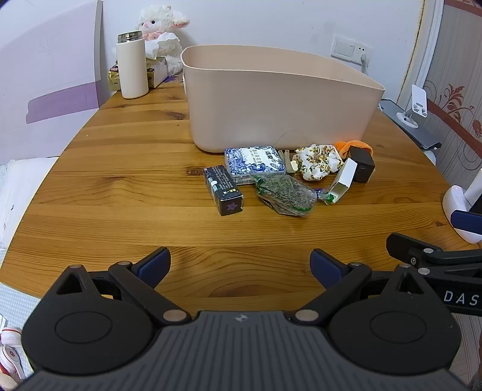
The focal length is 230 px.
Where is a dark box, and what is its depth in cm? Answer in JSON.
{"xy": [223, 189], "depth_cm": 21.4}
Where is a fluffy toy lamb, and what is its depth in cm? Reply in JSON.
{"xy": [159, 24], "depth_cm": 44.6}
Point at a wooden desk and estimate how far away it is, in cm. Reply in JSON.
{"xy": [120, 186], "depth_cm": 24.1}
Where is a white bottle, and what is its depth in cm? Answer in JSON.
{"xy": [132, 69], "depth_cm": 38.0}
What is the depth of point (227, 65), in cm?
36.7
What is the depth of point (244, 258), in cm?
19.2
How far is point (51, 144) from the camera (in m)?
0.62
